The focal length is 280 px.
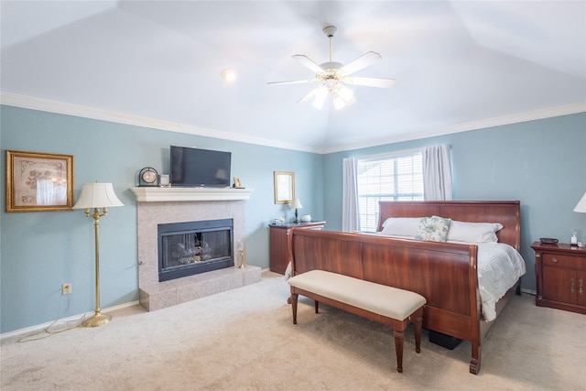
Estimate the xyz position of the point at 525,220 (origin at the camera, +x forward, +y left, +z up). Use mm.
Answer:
(3941, -3288, -350)

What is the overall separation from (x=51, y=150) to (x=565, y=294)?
242 inches

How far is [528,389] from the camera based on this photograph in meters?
1.94

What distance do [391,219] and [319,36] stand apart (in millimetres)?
3200

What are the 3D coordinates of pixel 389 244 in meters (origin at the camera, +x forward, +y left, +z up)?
(2.77, -0.96, -0.49)

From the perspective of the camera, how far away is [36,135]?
304 centimetres

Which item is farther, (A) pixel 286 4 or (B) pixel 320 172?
(B) pixel 320 172

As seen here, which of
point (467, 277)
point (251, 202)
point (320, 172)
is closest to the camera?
point (467, 277)

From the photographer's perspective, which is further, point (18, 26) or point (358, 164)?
point (358, 164)

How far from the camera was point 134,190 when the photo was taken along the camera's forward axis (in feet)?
11.9

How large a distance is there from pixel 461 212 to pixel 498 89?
1.80 metres

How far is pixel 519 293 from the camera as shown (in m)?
3.85

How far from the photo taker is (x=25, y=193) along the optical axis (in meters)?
2.95

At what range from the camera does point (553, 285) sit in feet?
11.0

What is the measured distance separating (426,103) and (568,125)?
1749 mm

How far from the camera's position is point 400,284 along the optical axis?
2701mm

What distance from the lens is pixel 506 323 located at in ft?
9.73

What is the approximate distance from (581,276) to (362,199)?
3.36m

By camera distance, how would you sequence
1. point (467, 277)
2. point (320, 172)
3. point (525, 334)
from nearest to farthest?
point (467, 277) → point (525, 334) → point (320, 172)

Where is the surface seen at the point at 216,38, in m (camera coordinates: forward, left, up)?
(2.88, 0.79, 1.63)

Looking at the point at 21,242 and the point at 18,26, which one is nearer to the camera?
the point at 18,26

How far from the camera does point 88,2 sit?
2283 mm

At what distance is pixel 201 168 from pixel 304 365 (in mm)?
3076
